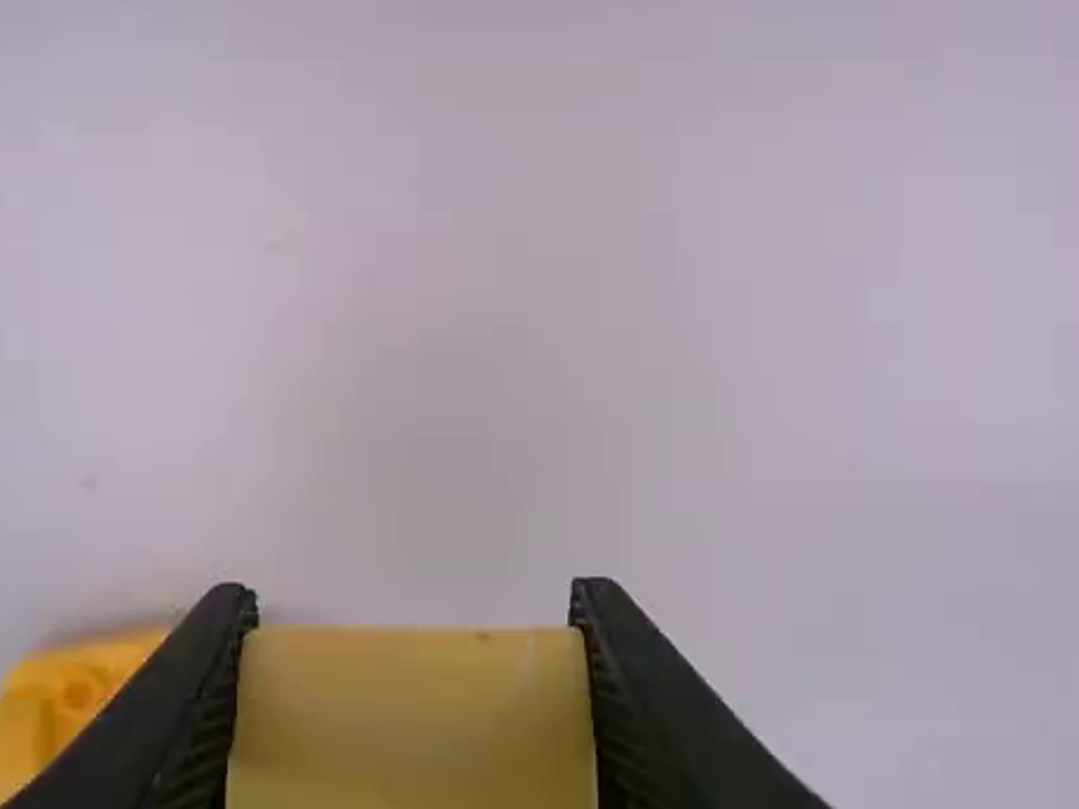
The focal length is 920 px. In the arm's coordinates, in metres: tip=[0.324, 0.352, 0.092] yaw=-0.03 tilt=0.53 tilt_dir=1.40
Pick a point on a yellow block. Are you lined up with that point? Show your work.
Yellow block: at (416, 758)
Spot straight below the gripper: (424, 634)
Offset right in the picture: about -0.002 m
Offset up in the picture: about -0.005 m
Picture right, in the arm's axes = (cos(yaw), sin(yaw)) = (cos(-0.03), sin(-0.03)) = (1.000, -0.030)
Picture up, in the arm's axes = (-sin(yaw), cos(yaw)) = (0.030, 1.000)
Move = offset right * picture right + offset up * picture up = -0.002 * (1.000, -0.030) + (-0.005) * (0.030, 1.000) = (-0.002, -0.005) m
New position = tip + move = (0.324, 0.352) + (-0.002, -0.005) = (0.322, 0.347) m
Length of the move = sqrt((-0.002)^2 + (-0.005)^2) = 0.005 m
Lined up (within 0.02 m)? 0.005 < 0.02, so yes
